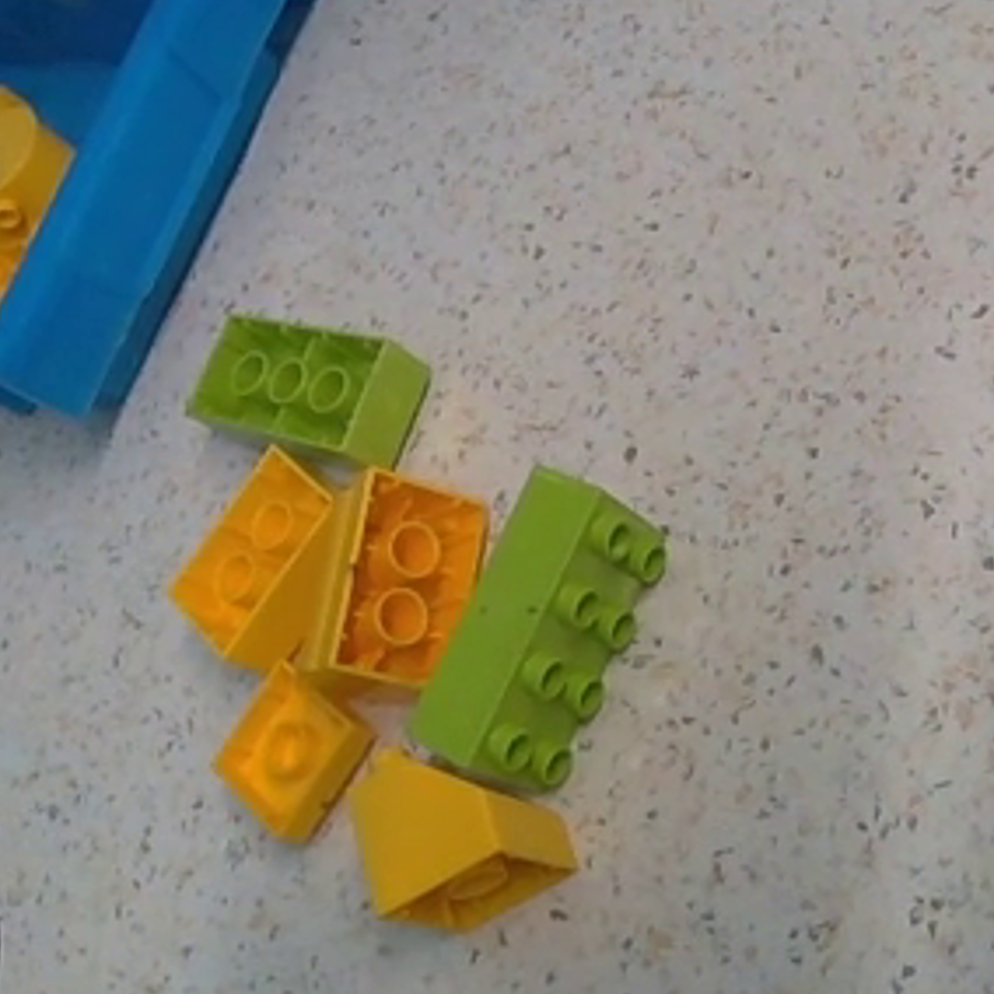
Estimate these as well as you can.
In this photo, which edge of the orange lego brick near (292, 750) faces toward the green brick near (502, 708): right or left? right
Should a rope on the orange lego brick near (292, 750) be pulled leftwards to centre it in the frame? no
